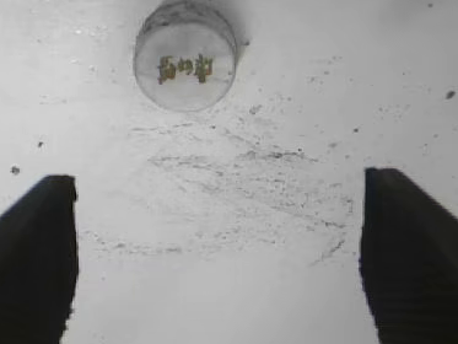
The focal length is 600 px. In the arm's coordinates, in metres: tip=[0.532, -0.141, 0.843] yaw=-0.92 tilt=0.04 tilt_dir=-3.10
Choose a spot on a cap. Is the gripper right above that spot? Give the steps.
Cap: at (186, 58)
Spot straight below the gripper: (224, 93)
Gap right in the image ≈ -0.011 m
Gap up in the image ≈ 0.011 m
Image right, in the arm's axes = (cos(yaw), sin(yaw)) = (cos(-0.92), sin(-0.92)) = (0.606, -0.796)
Image up, in the arm's axes = (-sin(yaw), cos(yaw)) = (0.796, 0.606)
Move = gap right × image right + gap up × image up = -0.011 × (0.606, -0.796) + 0.011 × (0.796, 0.606) = (0.002, 0.015) m
Target = tip + move = (0.532, -0.141) + (0.002, 0.015) = (0.534, -0.126) m
Distance to move = √(0.002² + 0.015²) = 0.015 m
Lined up (within 0.02 m)? 0.015 < 0.02, so yes
